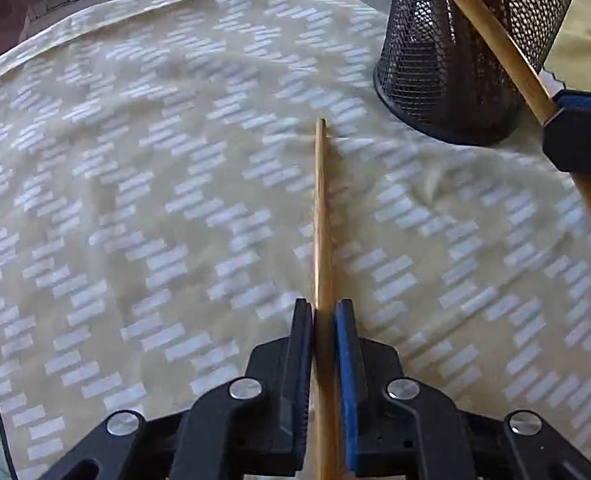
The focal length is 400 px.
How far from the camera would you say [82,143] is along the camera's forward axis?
170 millimetres

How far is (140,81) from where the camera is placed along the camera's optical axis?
0.630ft

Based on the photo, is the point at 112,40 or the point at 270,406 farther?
the point at 112,40

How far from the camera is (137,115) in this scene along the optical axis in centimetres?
17.9

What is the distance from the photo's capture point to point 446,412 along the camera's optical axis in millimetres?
71

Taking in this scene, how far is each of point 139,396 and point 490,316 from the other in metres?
0.125

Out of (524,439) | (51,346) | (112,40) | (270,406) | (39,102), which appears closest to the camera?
(524,439)

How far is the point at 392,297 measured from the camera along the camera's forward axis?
0.443ft

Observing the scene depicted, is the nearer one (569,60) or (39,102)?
(39,102)

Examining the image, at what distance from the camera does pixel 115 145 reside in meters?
0.169

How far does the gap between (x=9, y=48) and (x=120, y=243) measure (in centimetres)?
185.1

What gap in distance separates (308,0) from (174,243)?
0.625 feet

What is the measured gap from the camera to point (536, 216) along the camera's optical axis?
15.0 cm

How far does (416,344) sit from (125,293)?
104 mm

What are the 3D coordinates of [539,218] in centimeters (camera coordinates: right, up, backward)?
(10.6, 0.8, -14.9)

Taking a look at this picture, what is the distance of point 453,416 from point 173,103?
17.8 centimetres

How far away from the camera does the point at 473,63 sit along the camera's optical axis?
0.451 feet

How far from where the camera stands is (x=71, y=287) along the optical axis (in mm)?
135

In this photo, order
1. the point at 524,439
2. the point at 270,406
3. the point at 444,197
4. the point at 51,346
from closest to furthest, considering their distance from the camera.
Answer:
1. the point at 524,439
2. the point at 270,406
3. the point at 51,346
4. the point at 444,197

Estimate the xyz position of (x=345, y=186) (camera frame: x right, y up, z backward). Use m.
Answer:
(0.020, 0.022, -0.158)

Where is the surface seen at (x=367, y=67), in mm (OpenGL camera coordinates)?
(38, 93, -198)

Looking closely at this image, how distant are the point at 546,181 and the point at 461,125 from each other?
4.9 cm

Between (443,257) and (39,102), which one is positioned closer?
(443,257)
